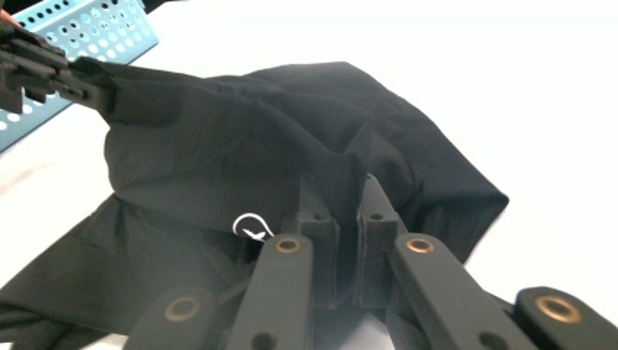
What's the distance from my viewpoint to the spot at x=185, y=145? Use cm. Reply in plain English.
Its depth is about 18.0 cm.
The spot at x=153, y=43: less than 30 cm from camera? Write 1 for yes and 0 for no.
0
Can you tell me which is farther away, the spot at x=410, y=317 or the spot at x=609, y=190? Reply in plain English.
The spot at x=609, y=190 is further away.
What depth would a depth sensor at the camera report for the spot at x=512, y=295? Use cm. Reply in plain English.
13.4 cm from the camera.
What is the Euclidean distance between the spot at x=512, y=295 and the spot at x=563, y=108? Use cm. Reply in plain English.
Looks like 12.9 cm.
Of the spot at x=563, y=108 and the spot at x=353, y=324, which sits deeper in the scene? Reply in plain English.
the spot at x=563, y=108
